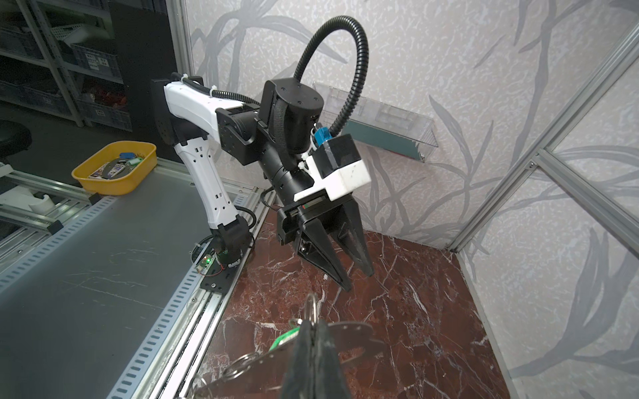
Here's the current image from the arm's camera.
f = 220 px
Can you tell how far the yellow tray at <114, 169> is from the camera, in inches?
30.8 inches
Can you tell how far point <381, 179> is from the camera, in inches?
31.0 inches
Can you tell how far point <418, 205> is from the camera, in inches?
32.3 inches
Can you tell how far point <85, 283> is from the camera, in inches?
21.1 inches
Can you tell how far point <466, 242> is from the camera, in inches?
33.0 inches
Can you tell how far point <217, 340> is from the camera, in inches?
19.8 inches
